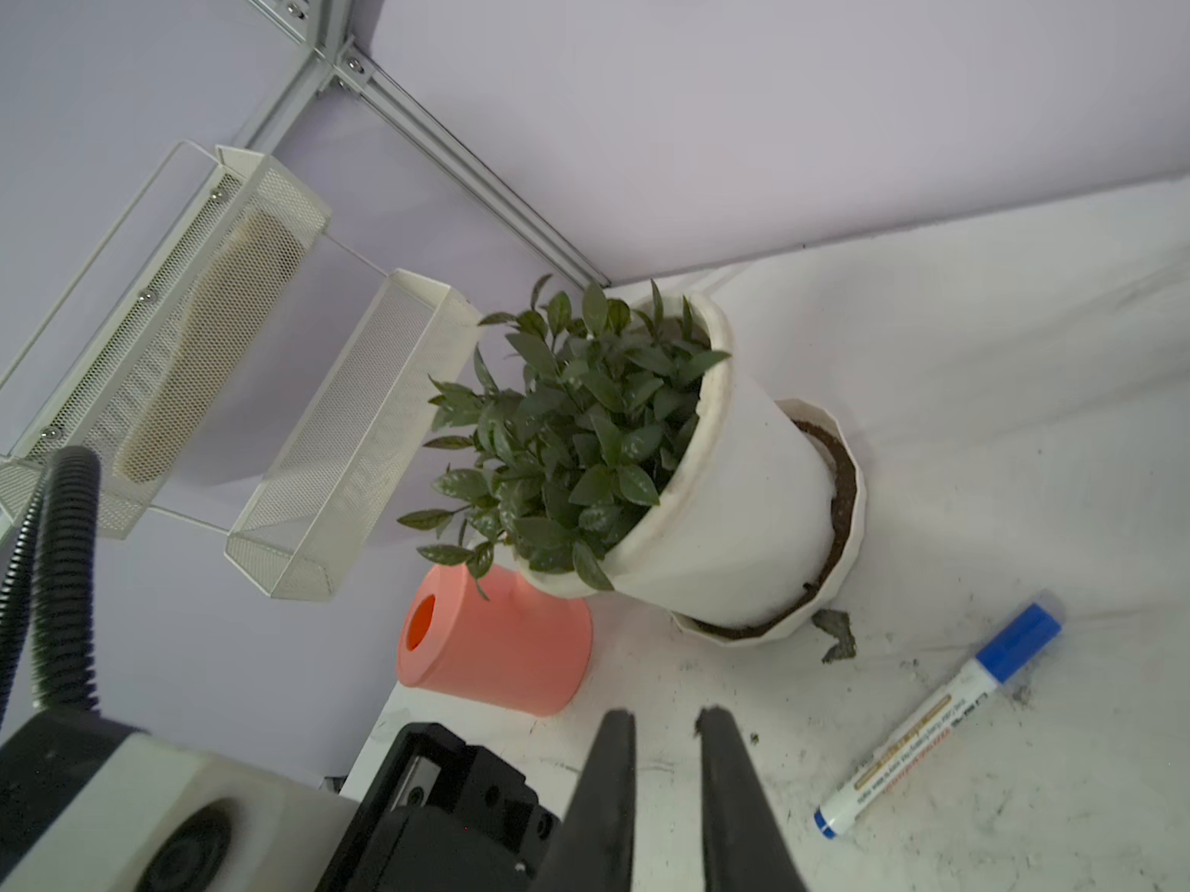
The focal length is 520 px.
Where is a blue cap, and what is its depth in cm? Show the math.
Pixel: (1034, 626)
Edges: (988, 671), (1050, 614)
Apparent span = √((1050 − 988)² + (671 − 614)²) = 84 px
Actual span ≈ 3.4 cm
Depth = focal length × actual span ÷ apparent span = 520 × 3.4 ÷ 84 = 21.0 cm
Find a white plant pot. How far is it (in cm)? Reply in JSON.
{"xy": [722, 556], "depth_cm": 25.5}
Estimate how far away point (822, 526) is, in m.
0.297
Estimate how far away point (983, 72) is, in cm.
29.1
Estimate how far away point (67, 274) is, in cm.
47.4
